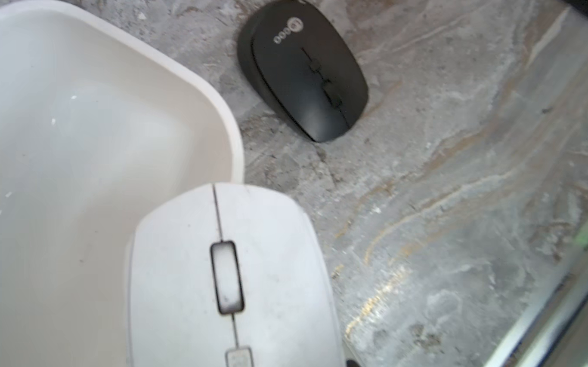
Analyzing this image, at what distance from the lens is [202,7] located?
0.213 meters

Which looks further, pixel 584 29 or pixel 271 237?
pixel 584 29

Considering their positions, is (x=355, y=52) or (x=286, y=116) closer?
(x=286, y=116)

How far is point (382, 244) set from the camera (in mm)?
206

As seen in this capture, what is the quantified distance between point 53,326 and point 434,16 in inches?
13.23

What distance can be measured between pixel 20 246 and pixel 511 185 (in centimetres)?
33.8

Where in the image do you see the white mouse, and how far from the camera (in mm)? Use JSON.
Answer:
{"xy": [229, 301], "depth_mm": 67}

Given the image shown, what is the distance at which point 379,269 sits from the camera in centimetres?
20.3

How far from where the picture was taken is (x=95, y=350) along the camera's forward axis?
0.539 ft

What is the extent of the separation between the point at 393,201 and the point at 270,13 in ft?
0.461

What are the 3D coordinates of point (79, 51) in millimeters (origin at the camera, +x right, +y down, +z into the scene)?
(-125, -72, 155)

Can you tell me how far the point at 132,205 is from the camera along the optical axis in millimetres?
183

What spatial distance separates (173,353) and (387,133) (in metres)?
0.195

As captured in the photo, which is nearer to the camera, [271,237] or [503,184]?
[271,237]

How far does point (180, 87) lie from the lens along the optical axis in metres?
0.147

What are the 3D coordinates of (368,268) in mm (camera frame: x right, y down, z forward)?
(48, 55, 202)

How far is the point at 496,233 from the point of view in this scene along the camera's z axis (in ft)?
0.720

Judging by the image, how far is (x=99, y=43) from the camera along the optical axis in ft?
0.495
